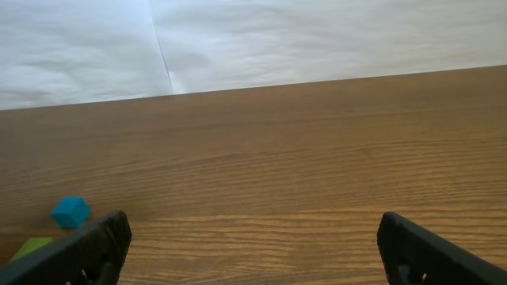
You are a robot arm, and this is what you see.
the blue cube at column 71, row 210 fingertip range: 31.1 centimetres.
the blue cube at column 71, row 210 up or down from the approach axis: Down.
